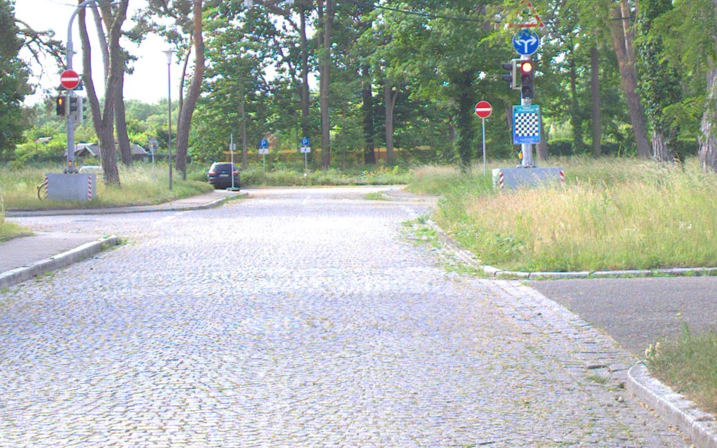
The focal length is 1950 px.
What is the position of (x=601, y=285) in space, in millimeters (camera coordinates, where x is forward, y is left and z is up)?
(22153, -2761, -696)

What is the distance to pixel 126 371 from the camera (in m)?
13.7

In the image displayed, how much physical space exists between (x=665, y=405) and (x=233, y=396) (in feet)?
8.81

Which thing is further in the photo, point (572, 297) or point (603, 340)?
point (572, 297)

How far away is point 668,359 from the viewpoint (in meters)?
13.5

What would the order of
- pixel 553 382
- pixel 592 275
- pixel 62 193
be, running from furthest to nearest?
1. pixel 62 193
2. pixel 592 275
3. pixel 553 382

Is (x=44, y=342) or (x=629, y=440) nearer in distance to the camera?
(x=629, y=440)

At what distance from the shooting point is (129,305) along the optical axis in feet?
65.1

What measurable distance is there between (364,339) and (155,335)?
1793mm

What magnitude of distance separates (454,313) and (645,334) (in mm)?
2602

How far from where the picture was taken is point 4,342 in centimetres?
1636

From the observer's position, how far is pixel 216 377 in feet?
43.7

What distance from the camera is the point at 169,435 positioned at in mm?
10736

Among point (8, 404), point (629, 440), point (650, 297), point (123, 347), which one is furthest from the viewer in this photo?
point (650, 297)

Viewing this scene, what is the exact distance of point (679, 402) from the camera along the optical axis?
11.5 metres

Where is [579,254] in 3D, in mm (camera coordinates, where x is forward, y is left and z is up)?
(24797, -2806, -391)

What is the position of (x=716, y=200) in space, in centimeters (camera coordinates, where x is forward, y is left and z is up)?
(2702, -495, 32)

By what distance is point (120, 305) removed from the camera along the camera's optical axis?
19942 millimetres

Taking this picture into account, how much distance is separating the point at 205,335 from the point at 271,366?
2.35 m

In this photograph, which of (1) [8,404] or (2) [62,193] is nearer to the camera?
(1) [8,404]

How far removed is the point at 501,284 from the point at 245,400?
465 inches

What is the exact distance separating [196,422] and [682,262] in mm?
13989

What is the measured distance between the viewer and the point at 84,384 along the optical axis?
512 inches
